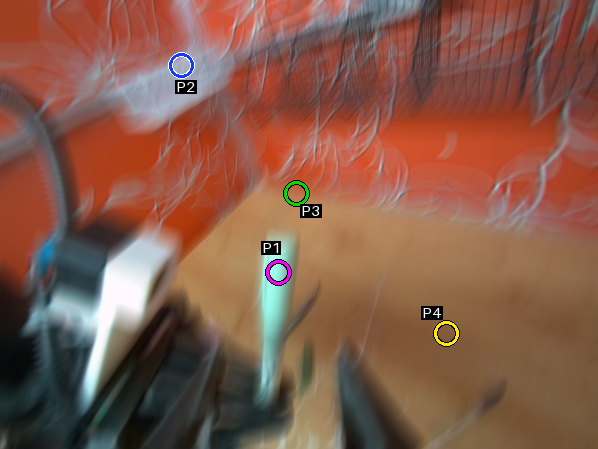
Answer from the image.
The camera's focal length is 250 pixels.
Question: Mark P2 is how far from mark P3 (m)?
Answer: 0.445 m

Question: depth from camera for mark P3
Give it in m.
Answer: 0.811 m

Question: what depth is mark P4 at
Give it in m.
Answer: 0.416 m

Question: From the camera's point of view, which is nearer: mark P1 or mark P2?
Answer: mark P1

